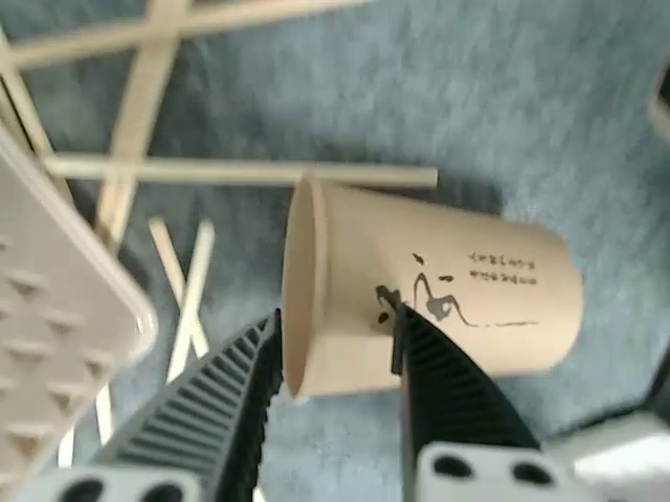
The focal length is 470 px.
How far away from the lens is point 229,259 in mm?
191

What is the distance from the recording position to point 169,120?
174 millimetres

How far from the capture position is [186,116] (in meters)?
0.17

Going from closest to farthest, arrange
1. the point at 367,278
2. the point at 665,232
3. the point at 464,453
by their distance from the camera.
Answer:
1. the point at 464,453
2. the point at 367,278
3. the point at 665,232

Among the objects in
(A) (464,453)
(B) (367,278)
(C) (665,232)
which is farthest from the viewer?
(C) (665,232)

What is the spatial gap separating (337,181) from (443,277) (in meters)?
0.05

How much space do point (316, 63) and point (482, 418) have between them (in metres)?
0.13

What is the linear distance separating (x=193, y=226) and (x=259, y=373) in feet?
0.32

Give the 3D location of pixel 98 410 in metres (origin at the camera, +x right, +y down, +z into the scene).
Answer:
(-0.113, 0.075, 0.228)

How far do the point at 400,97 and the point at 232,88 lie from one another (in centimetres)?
5.9

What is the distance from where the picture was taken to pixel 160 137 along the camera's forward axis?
17.6 cm

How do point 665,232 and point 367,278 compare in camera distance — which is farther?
point 665,232

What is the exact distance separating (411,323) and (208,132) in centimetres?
10.5

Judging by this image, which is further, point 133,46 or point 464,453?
point 133,46

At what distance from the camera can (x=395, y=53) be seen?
15.9 centimetres

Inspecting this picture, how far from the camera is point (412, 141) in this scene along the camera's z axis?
168mm

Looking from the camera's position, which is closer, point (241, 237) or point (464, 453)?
point (464, 453)

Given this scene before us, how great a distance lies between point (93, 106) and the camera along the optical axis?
175 millimetres

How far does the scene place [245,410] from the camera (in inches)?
3.73

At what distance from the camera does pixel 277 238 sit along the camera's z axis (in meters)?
0.19

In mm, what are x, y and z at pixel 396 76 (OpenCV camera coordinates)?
(21, -60, 161)

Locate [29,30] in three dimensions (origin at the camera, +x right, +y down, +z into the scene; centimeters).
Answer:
(-10.9, -8.0, 16.9)
